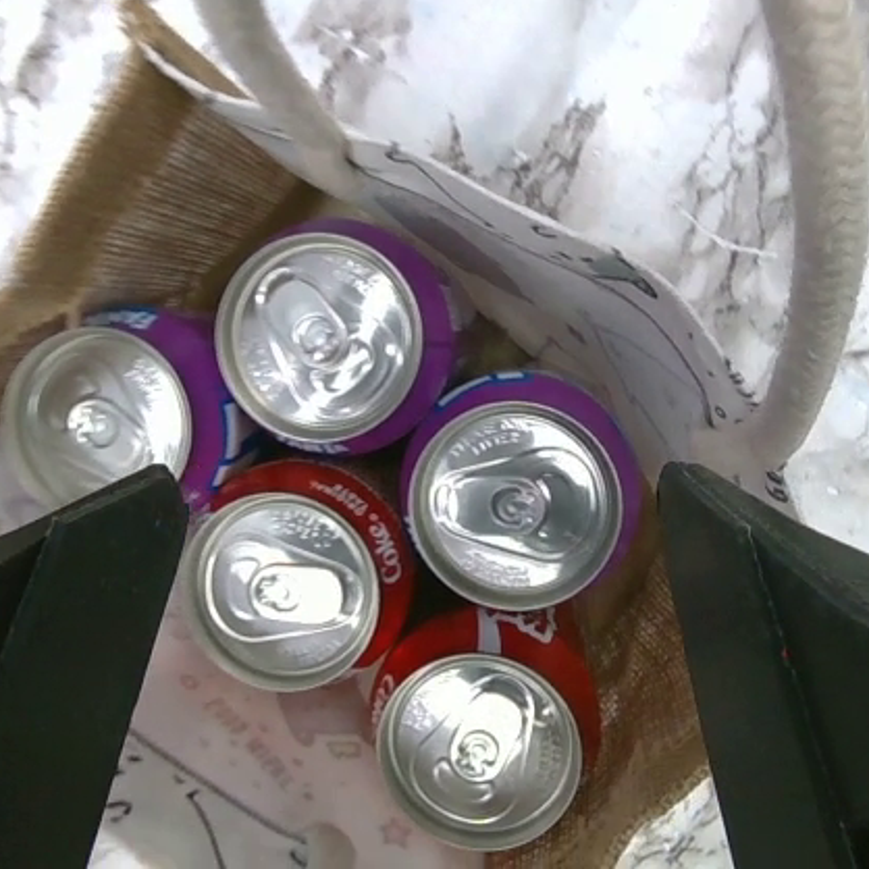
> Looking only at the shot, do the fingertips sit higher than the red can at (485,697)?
Yes.
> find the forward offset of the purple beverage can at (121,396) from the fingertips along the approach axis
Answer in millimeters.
56 millimeters forward.
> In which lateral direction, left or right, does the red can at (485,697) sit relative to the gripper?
That's right.
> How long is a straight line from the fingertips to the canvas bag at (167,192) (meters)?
0.118 meters from the fingertips.
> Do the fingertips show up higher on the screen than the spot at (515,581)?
Yes.
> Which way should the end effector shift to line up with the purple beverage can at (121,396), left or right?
Left for the purple beverage can at (121,396).
